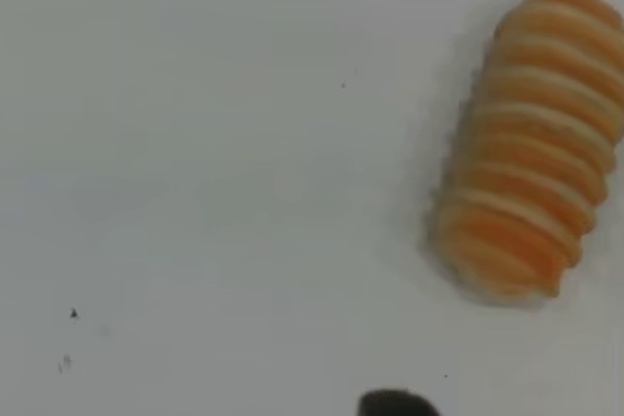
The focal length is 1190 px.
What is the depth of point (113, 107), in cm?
54.2
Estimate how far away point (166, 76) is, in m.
0.549
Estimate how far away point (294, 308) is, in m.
0.498
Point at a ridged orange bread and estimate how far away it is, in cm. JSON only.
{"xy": [543, 129], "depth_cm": 48.4}
